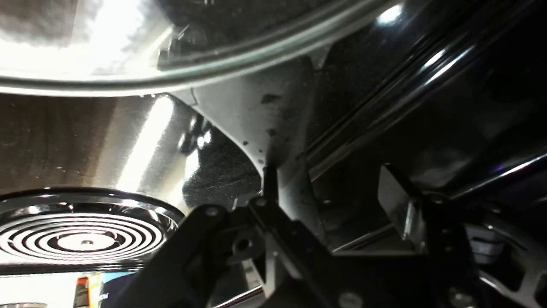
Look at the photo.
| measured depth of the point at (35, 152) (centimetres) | 25 |
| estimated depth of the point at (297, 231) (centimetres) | 10 |
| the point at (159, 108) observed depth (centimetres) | 23 |
